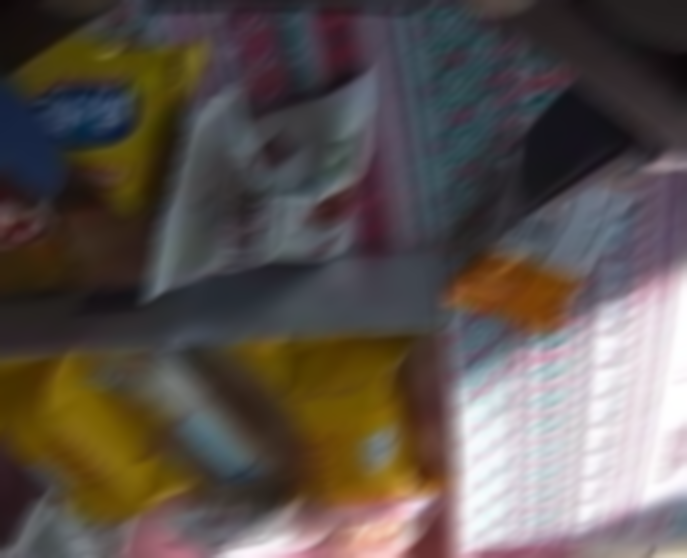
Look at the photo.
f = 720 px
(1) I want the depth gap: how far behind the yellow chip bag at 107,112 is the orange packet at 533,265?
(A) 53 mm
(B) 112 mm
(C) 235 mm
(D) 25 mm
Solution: (A)
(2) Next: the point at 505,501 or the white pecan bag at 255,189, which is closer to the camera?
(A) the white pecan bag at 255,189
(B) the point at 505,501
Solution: (A)
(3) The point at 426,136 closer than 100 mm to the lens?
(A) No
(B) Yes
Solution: (A)
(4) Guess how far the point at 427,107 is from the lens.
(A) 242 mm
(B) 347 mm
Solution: (A)
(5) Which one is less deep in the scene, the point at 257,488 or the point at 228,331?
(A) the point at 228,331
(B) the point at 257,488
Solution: (A)
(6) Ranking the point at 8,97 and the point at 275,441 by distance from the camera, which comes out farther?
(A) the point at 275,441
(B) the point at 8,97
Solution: (A)
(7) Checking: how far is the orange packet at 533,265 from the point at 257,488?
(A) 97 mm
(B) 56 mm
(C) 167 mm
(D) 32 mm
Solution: (C)
